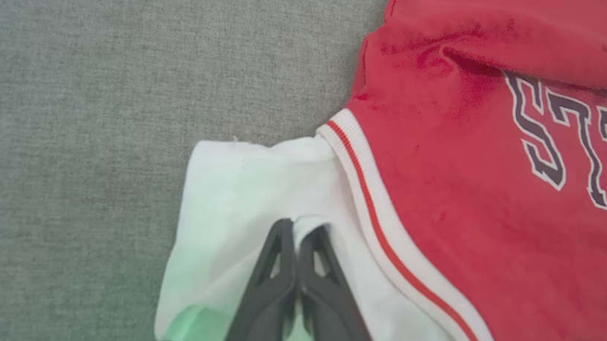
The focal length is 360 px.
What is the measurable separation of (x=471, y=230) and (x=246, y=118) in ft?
0.324

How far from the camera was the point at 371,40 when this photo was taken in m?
0.154

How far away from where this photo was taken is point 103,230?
0.117 meters

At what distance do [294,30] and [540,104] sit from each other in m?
0.123

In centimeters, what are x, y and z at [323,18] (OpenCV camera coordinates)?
(0.9, -6.8, 16.2)

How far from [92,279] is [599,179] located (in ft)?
0.719

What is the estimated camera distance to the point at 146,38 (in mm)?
141

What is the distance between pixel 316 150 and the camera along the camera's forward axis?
13.0 centimetres

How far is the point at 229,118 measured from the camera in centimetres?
13.7

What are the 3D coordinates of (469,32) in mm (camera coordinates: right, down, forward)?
(75, -62, 160)

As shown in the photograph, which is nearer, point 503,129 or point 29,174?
point 29,174

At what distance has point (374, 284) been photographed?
118 mm

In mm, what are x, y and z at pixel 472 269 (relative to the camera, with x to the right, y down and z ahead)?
(64, 38, 137)

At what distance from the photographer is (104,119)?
0.127m

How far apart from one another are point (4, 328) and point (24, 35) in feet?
0.337

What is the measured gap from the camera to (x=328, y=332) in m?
0.066

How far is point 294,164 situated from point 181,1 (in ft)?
0.289

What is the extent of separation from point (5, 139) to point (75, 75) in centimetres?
3.2

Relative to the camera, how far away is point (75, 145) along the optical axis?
122mm
